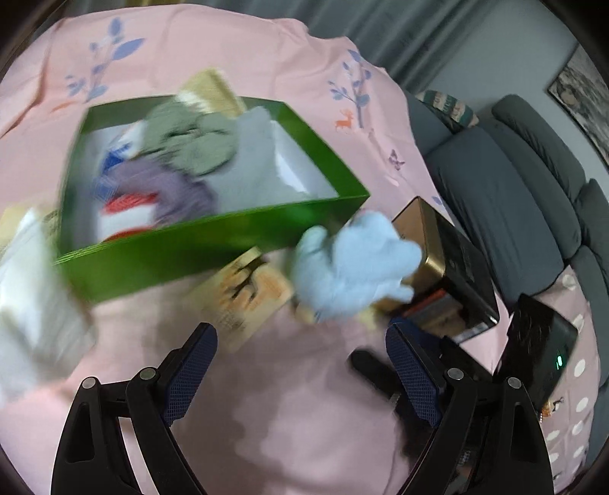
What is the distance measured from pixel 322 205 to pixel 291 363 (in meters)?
0.13

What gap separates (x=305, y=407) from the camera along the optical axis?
0.15 metres

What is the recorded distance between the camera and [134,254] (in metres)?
0.11

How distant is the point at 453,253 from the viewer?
204mm

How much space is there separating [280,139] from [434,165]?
677mm

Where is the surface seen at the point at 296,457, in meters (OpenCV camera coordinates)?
(-0.004, 0.145, 0.128)

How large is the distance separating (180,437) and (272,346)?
101 mm

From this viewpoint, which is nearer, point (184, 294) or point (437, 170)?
point (184, 294)

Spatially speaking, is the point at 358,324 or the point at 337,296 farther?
the point at 358,324

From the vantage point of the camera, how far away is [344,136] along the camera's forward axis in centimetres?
45.4

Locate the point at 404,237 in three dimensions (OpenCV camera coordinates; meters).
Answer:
(0.110, -0.025, 0.235)

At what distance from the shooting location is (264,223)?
0.17 meters

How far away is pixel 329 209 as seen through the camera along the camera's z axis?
0.664ft

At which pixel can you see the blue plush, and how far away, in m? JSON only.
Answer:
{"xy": [354, 267], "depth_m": 0.157}

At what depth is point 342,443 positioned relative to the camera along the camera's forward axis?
0.479 feet

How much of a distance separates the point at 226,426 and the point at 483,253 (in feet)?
2.67

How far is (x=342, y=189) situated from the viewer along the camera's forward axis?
25.0 cm

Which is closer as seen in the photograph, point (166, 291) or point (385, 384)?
point (385, 384)
